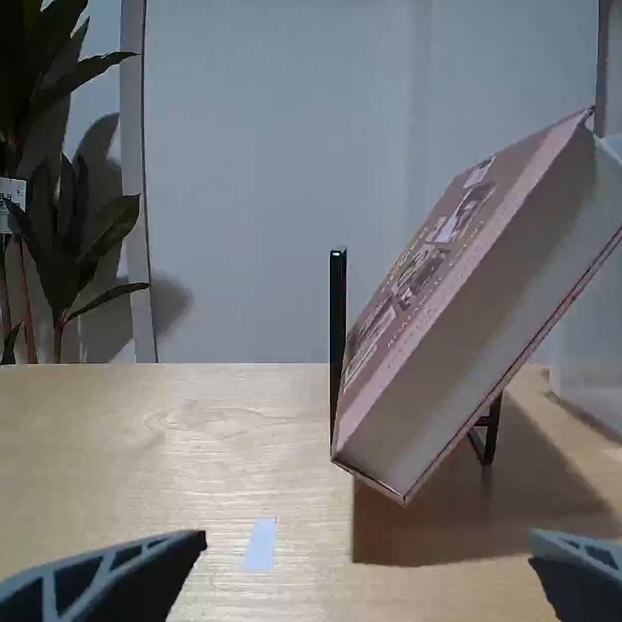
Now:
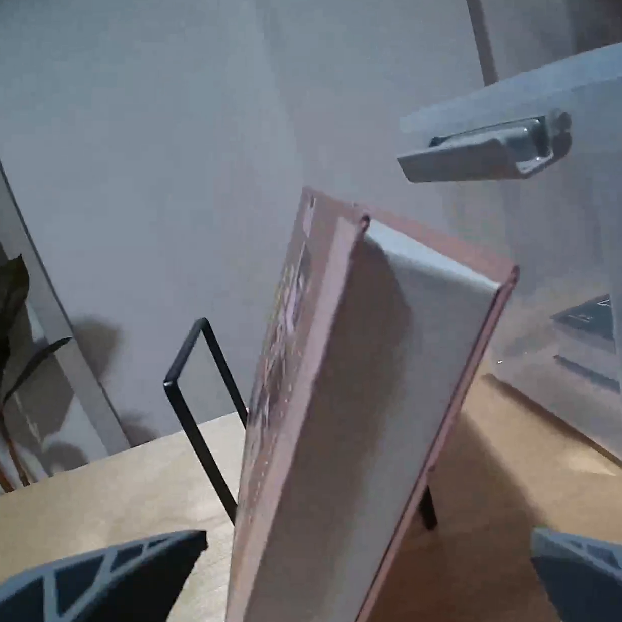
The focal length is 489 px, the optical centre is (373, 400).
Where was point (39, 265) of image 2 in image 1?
[144, 214]
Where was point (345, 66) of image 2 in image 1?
[472, 135]
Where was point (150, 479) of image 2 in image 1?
[226, 384]
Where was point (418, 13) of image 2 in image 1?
[549, 110]
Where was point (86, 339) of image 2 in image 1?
[158, 295]
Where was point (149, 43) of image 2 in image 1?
[310, 59]
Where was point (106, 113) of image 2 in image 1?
[252, 106]
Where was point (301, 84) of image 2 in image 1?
[430, 138]
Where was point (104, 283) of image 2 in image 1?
[195, 251]
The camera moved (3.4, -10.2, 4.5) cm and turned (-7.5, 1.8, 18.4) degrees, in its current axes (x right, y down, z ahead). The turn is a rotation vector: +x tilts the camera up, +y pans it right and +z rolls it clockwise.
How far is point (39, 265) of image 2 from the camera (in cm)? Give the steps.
Match in image 1: (144, 214)
Lens distortion: too large to triangulate
Depth ≈ 123.5 cm
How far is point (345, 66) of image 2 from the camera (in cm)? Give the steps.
Match in image 1: (472, 135)
Lens distortion: too large to triangulate
Depth ≈ 113.8 cm
